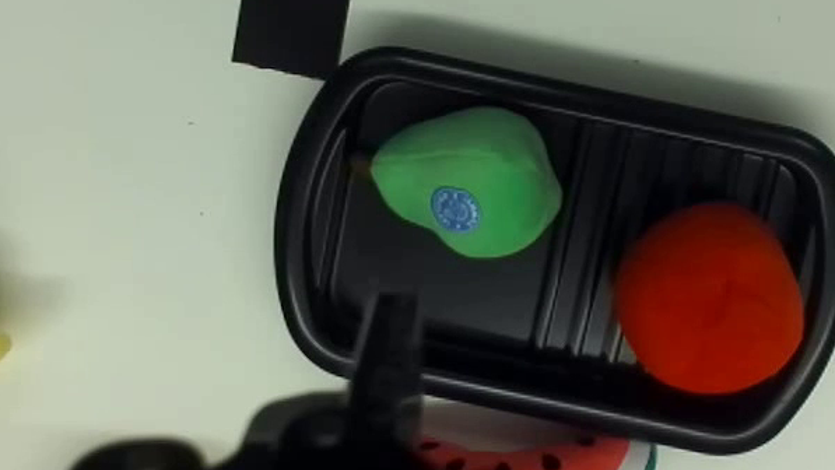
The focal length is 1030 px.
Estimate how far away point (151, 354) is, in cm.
50.9
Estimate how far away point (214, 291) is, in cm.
50.2
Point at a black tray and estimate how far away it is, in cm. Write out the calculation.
Location: (525, 350)
Edge pixels: (528, 412), (595, 89)
Apparent size = √((595 − 528)² + (412 − 89)²) = 330 px
True size ≈ 15.0 cm
Distance = focal length × true size / apparent size = 1030 × 15.0 / 330 = 46.8 cm
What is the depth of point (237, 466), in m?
0.12
